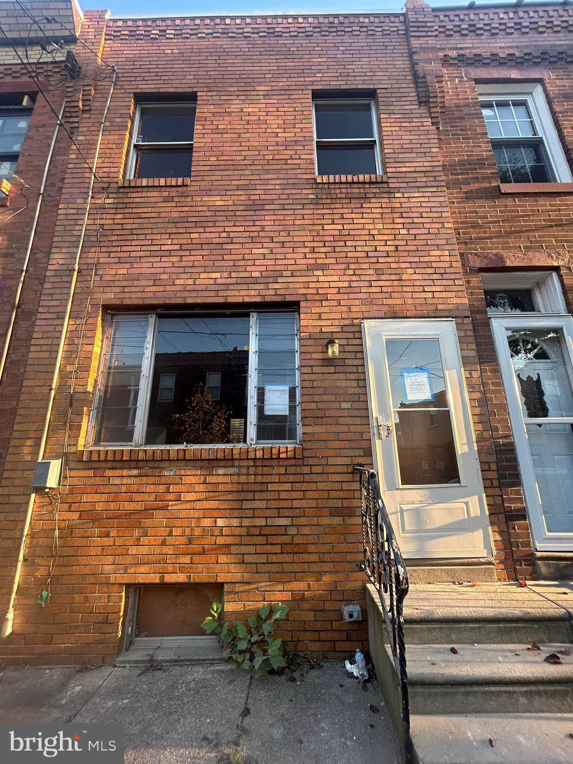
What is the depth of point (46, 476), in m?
3.36
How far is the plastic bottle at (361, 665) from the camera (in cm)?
285.7
